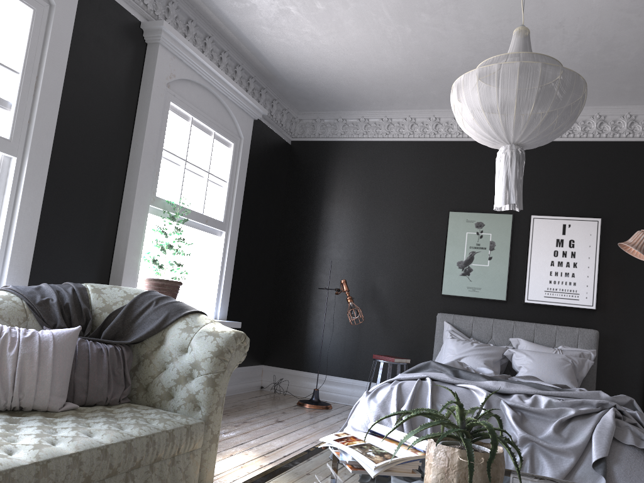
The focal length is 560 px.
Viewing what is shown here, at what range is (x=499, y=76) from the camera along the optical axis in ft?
10.1

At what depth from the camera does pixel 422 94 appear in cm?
680

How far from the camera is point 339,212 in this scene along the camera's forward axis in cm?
761

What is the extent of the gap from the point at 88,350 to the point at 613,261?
5.66m

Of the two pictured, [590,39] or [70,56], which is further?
[590,39]

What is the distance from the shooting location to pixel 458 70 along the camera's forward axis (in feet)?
19.9

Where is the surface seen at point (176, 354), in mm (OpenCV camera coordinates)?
(-895, 625, 3428)

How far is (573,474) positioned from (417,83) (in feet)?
14.8

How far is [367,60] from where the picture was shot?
6.09 meters

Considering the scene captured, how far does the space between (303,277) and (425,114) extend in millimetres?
2706

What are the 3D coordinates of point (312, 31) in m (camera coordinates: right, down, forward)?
(-0.09, -2.22, 5.61)

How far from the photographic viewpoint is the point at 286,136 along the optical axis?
7.84 meters

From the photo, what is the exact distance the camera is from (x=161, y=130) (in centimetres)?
511

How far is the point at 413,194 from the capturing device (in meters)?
7.29

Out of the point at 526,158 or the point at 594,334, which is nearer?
the point at 594,334

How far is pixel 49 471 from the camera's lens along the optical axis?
2.19 meters

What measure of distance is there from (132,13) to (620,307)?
5.86 meters

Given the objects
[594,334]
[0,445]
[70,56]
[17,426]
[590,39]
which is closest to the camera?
[0,445]

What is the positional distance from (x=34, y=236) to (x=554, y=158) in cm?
570

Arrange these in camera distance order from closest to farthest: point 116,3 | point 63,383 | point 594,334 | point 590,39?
point 63,383, point 116,3, point 590,39, point 594,334

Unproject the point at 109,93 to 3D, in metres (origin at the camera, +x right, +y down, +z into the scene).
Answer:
(-1.76, -1.32, 4.61)

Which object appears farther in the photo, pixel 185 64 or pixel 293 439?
pixel 185 64

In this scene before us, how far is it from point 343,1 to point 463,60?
1.55 m
